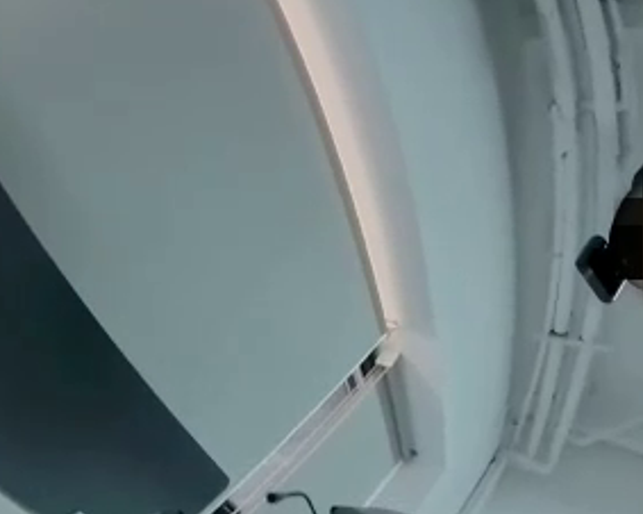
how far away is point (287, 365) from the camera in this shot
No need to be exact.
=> 84 centimeters
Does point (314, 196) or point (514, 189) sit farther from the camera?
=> point (514, 189)
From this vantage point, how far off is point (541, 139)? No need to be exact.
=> 152 centimeters
